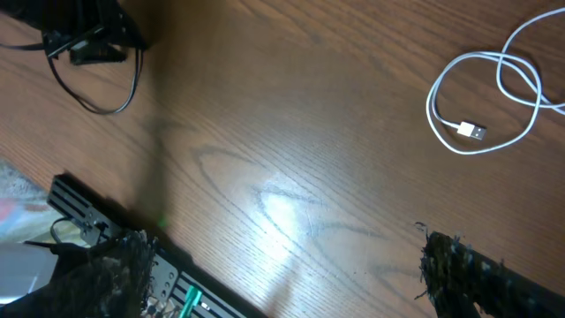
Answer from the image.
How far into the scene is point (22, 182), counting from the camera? around 85.8 cm
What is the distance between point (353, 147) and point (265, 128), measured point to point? around 12.2 cm
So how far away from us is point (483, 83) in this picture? around 31.4 cm
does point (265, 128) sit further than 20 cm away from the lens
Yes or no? yes
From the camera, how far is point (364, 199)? around 36.7 cm
